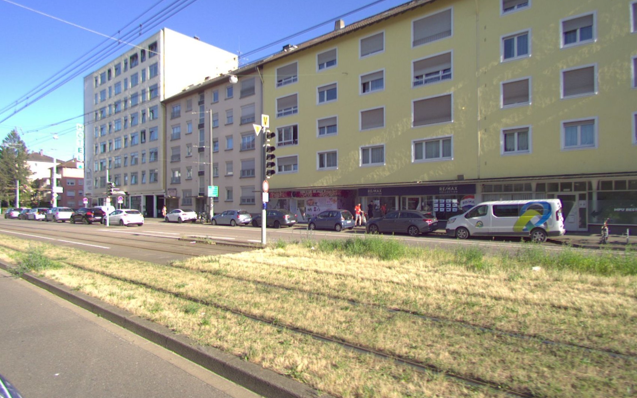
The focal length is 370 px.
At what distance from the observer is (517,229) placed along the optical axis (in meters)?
18.8

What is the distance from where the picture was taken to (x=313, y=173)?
32876 mm

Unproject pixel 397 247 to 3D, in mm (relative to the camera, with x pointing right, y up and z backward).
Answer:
(1896, -1138, -9141)

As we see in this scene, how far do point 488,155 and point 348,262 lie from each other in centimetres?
1790

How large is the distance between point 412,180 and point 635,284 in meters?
20.5

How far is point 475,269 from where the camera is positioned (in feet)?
27.1

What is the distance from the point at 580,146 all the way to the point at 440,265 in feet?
55.9

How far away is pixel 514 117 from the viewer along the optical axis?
23.1 m

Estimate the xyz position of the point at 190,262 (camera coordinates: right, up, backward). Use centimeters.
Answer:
(-346, -167, -993)

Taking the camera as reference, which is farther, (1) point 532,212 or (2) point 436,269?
(1) point 532,212

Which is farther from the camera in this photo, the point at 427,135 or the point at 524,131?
the point at 427,135

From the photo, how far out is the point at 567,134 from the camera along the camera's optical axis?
21.9 m

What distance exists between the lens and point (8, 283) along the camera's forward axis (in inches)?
291

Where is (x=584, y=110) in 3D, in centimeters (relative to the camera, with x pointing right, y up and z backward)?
(1435, 463, -2105)

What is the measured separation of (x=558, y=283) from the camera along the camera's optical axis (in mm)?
7283

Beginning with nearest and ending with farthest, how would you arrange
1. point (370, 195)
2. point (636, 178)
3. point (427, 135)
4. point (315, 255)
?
point (315, 255), point (636, 178), point (427, 135), point (370, 195)

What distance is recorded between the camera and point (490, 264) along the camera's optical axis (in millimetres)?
8811

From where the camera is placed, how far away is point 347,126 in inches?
1207

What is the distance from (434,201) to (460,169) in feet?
8.61

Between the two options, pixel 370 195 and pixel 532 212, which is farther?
pixel 370 195

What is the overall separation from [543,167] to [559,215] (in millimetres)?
5211

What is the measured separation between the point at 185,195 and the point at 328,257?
3933 cm

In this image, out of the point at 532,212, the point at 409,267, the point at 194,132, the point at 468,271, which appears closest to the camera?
the point at 468,271
